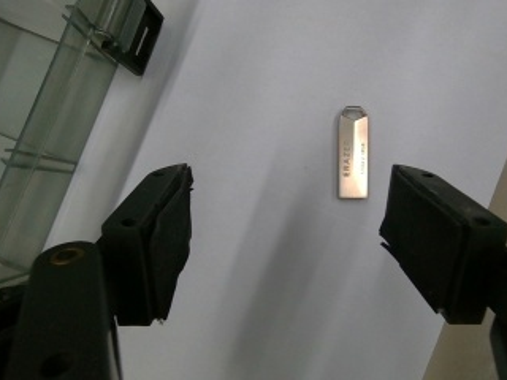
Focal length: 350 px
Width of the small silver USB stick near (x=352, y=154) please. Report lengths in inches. 0.5 inches.
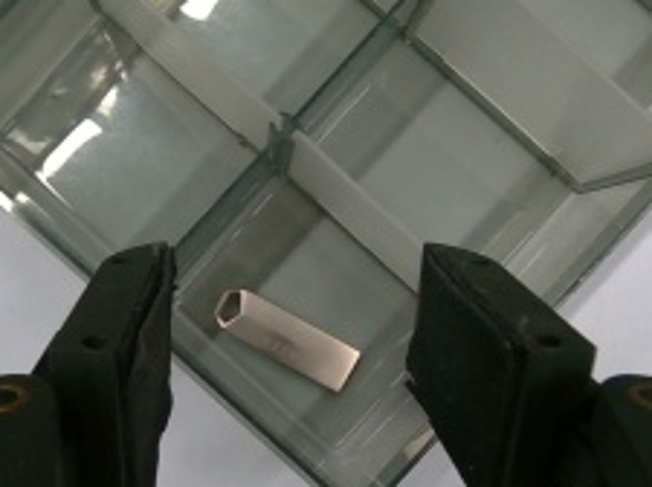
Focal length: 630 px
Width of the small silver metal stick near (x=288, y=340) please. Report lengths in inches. 0.5 inches.
